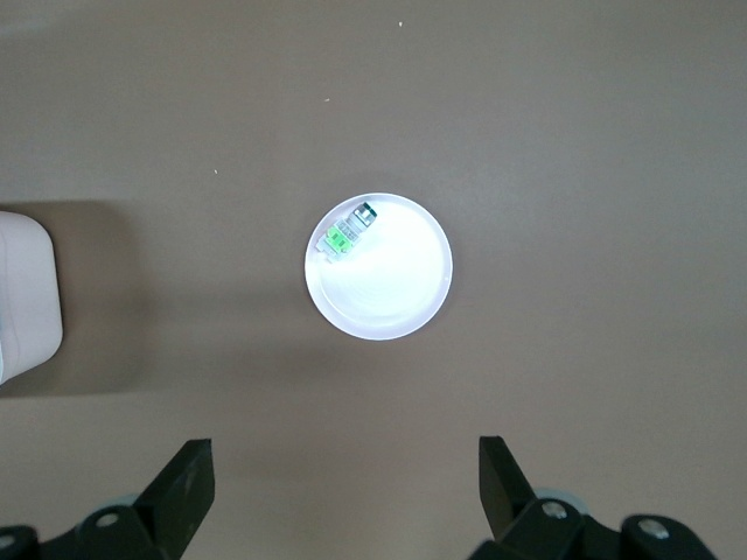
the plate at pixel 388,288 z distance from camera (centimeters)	58
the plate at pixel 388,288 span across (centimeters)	19
